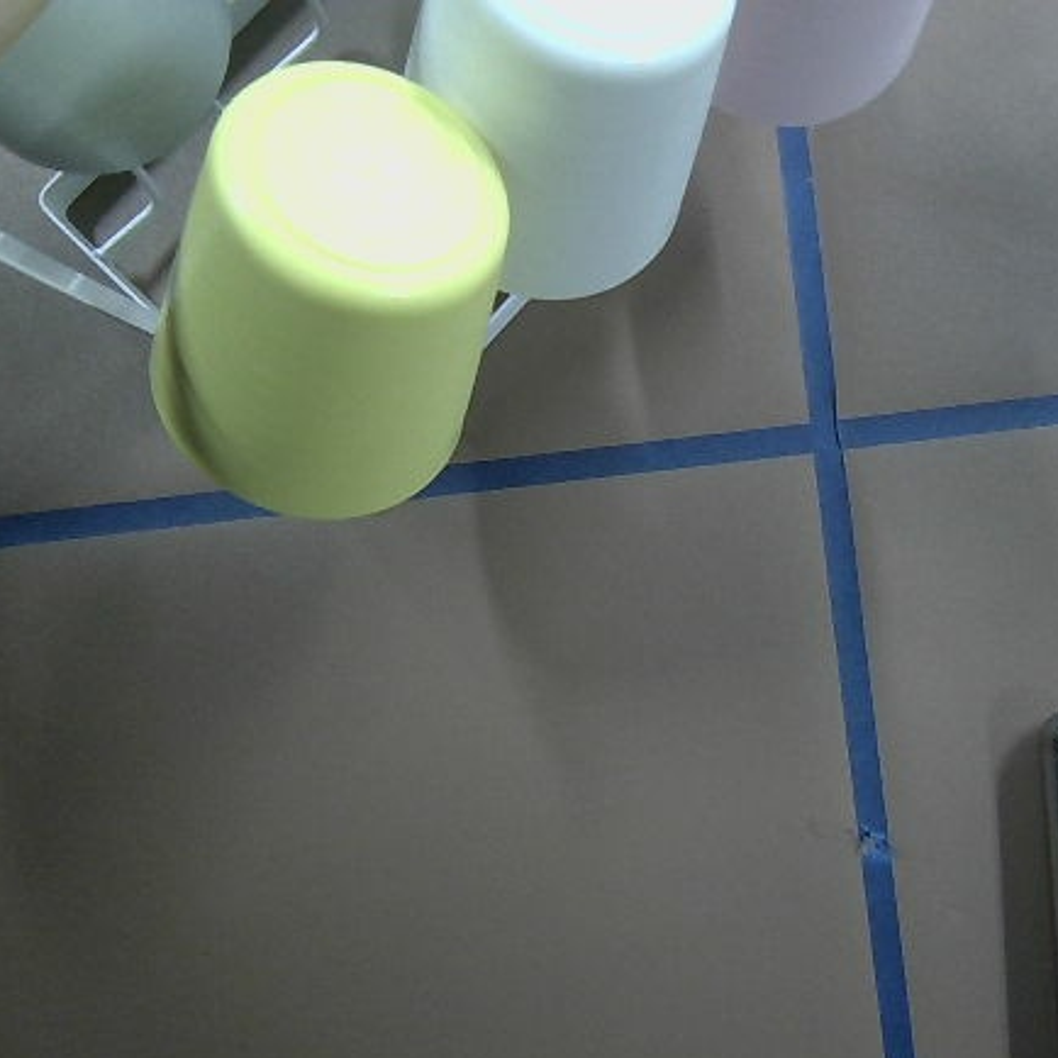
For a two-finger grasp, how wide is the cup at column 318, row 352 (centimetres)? 6.2
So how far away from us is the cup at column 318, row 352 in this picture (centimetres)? 22.0
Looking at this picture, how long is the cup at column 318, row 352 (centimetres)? 9.9
